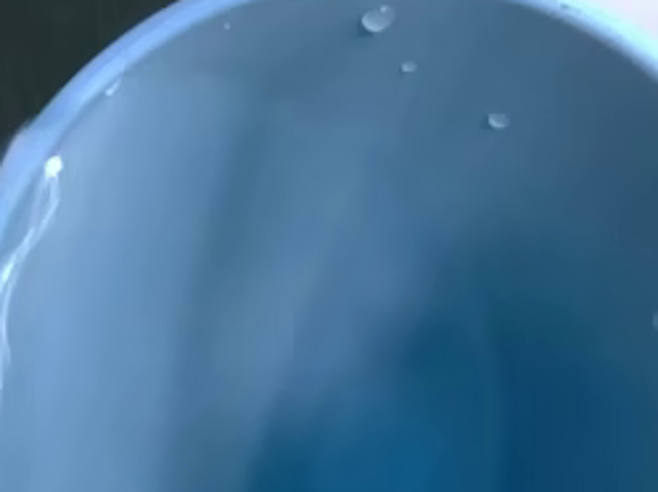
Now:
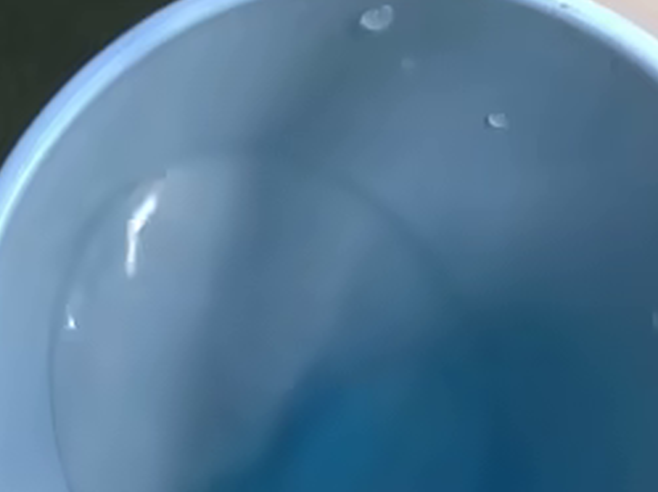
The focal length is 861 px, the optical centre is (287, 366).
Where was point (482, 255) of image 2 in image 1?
moved
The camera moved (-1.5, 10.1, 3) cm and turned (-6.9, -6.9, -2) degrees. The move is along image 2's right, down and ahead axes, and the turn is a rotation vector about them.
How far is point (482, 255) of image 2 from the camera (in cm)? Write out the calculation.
Match in image 1: it moved, so can't triangulate
Depth by eye ~ 11.0 cm
